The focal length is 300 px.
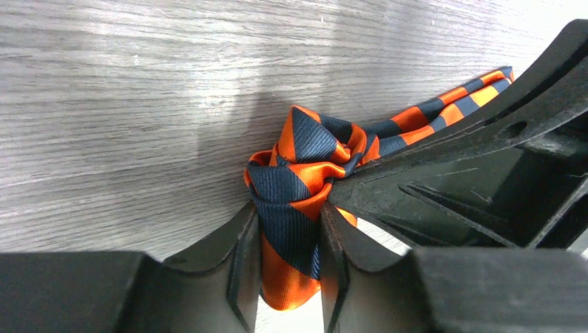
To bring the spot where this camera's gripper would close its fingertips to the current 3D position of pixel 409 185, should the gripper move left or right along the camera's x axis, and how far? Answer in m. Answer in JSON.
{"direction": "right", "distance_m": 0.052}

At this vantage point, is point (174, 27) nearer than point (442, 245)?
Yes

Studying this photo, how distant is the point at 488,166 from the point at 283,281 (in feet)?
0.296

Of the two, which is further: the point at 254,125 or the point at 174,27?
the point at 254,125

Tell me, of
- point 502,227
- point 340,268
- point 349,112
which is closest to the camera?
point 340,268

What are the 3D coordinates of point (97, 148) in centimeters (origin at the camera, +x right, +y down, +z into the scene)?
(-6.8, -0.7, 10.2)

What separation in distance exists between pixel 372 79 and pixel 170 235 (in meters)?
0.137

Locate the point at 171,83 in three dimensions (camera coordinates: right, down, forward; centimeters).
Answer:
(-4.5, -3.1, 11.0)

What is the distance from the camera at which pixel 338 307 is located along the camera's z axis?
2.57 inches

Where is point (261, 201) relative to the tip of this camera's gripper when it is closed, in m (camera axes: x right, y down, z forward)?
(-0.010, -0.005, -0.035)

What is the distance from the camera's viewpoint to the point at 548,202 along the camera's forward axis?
10.3cm

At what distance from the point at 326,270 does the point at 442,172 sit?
2.63 inches

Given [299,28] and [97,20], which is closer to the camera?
[97,20]

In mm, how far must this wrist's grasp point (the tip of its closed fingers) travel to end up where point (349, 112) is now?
65

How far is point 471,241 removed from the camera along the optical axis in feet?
0.412

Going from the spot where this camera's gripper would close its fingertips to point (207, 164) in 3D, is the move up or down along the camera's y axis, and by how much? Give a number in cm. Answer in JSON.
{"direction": "up", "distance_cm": 2.0}

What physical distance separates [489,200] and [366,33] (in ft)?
0.338

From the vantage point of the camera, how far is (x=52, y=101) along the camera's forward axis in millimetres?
91

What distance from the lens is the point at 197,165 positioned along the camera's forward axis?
127 millimetres

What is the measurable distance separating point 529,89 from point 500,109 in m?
0.011

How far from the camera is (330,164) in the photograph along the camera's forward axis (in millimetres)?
121

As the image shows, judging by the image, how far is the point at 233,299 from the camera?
0.067m

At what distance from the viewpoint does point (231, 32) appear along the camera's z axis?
117mm

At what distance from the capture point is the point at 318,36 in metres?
0.143

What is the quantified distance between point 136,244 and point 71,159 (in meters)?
0.043

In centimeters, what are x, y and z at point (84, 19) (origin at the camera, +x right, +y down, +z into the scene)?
(-6.3, -4.5, 8.9)

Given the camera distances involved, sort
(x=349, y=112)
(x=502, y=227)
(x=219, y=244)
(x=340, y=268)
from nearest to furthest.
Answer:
(x=340, y=268) → (x=219, y=244) → (x=502, y=227) → (x=349, y=112)
